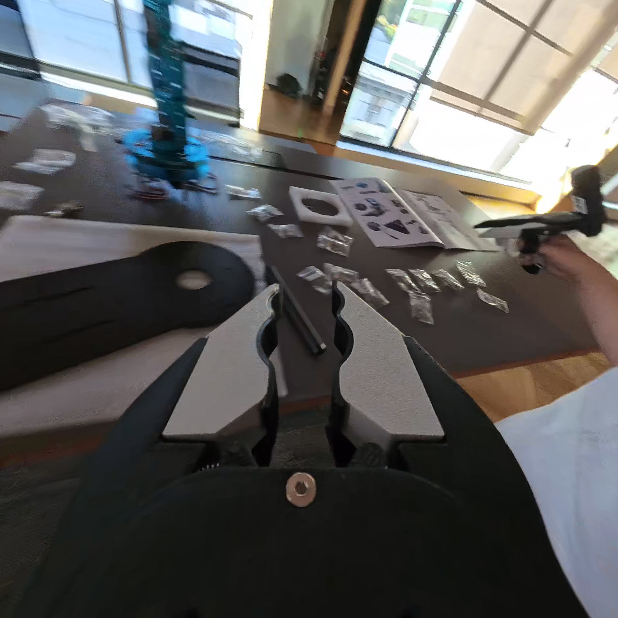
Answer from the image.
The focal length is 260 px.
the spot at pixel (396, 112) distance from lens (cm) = 360
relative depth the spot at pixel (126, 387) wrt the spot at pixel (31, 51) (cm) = -140
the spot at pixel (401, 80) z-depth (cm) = 332
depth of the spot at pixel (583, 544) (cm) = 22
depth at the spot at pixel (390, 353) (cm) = 9
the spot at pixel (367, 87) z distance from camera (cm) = 328
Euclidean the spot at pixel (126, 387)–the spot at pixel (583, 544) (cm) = 43
